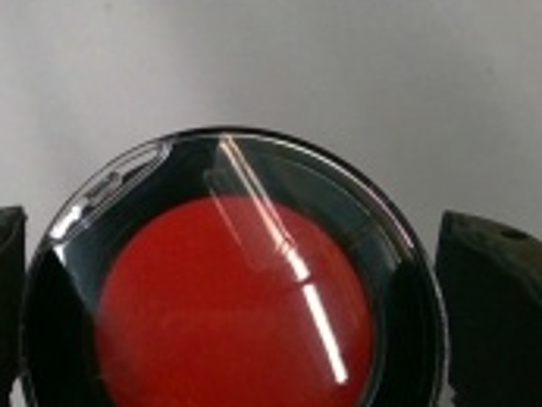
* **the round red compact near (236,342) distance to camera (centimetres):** 8.3
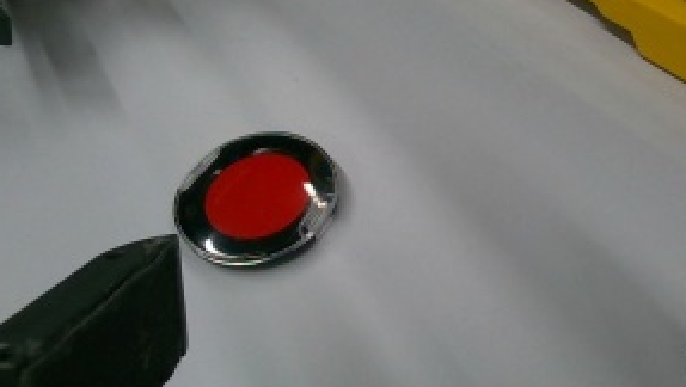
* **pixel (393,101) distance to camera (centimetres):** 23.0
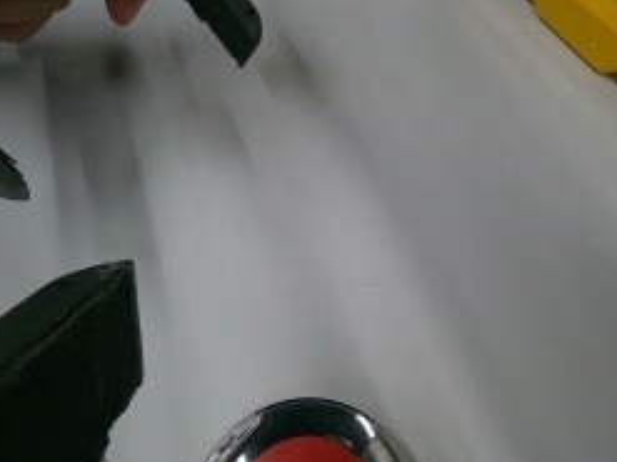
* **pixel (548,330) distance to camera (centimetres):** 16.9
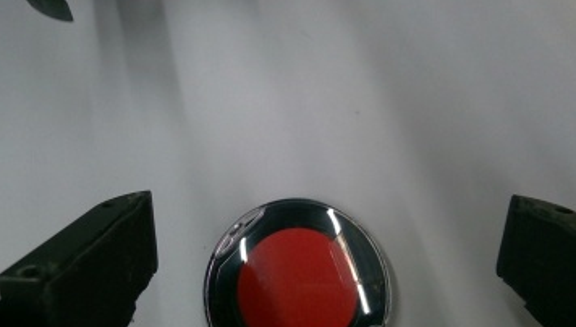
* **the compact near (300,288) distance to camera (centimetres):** 11.7
